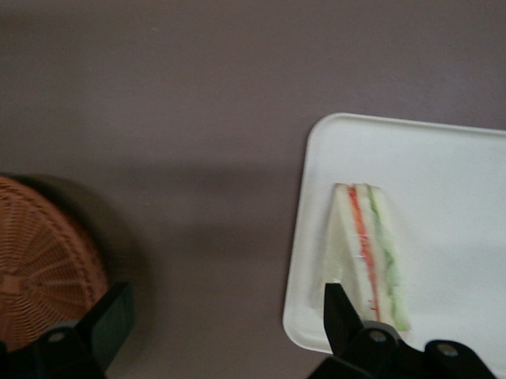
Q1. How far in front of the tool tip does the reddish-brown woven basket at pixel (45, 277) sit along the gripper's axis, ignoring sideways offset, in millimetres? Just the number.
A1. 222

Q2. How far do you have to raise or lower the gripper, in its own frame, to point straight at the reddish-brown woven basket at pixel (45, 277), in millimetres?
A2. 103 down

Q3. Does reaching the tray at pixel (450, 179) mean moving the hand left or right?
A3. right

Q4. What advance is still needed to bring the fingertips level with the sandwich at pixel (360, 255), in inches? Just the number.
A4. 5

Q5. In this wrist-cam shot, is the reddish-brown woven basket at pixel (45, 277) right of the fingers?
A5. nope

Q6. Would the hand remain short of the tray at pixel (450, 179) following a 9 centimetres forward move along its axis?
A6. yep

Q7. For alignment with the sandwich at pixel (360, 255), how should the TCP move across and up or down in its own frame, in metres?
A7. 0.11 to the right, 0.04 down

